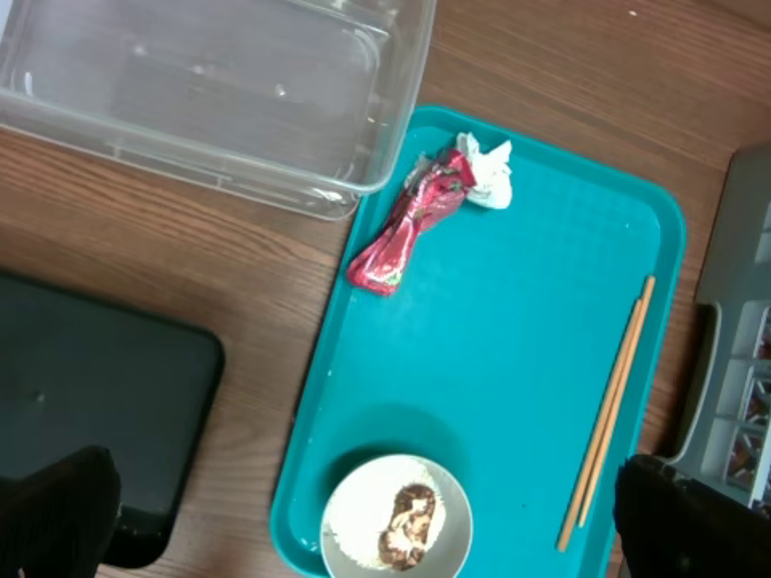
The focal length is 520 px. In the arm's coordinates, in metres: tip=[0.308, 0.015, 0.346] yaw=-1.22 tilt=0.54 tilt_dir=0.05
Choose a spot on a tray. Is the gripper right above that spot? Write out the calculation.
Tray: at (458, 376)
Spot straight below the gripper: (292, 352)
Error right in the picture ≈ 0.147 m
Error up in the picture ≈ -0.020 m
Picture right, in the arm's axes = (cos(yaw), sin(yaw)) = (cos(-1.22), sin(-1.22)) = (0.344, -0.939)
Picture up, in the arm's axes = (-sin(yaw), cos(yaw)) = (0.939, 0.344)
Move = error right · picture right + error up · picture up = 0.147 · (0.344, -0.939) + (-0.020) · (0.939, 0.344) = (0.032, -0.145) m
Goal = tip + move = (0.308, 0.015) + (0.032, -0.145) = (0.340, -0.130) m
Distance to move = √(0.032² + (-0.145)²) = 0.148 m
Lined up (within 0.02 m)? 0.148 ≥ 0.02, so no
